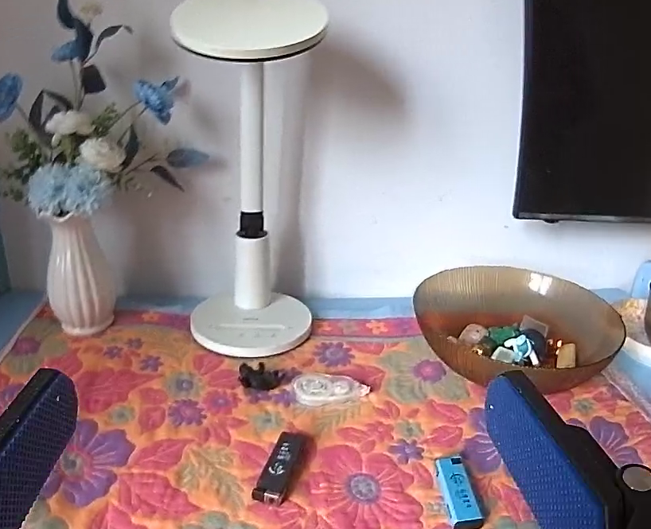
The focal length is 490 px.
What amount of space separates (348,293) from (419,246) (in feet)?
0.43

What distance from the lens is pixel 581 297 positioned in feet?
1.97

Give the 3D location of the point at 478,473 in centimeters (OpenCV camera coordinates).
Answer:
(14.0, 18.8, 39.7)

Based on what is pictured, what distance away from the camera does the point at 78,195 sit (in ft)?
1.66

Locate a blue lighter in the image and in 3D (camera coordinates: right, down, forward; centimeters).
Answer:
(459, 494), at (11.2, 18.8, 35.9)

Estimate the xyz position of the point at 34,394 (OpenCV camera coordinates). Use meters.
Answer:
(-0.060, 0.028, 0.087)

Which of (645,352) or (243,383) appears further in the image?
(645,352)

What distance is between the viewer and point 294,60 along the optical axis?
2.068 ft

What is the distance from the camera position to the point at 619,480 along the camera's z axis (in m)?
0.07

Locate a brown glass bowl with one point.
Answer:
(451, 305)

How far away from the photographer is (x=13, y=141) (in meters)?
0.53

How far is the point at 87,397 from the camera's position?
0.46 metres

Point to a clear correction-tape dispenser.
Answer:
(324,389)

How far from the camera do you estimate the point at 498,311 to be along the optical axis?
0.66 metres

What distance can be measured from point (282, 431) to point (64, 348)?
0.31 m

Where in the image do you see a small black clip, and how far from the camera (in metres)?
(259, 377), 0.507 metres

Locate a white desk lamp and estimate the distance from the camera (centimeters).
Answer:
(248, 194), 60.8 centimeters

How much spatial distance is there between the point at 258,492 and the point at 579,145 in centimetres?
59.1

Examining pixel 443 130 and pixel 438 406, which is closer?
pixel 438 406

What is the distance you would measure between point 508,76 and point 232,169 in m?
0.43

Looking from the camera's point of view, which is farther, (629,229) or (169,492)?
(629,229)

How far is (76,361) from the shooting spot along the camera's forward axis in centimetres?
51.0

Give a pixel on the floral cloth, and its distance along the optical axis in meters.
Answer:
[157, 504], 0.343 meters
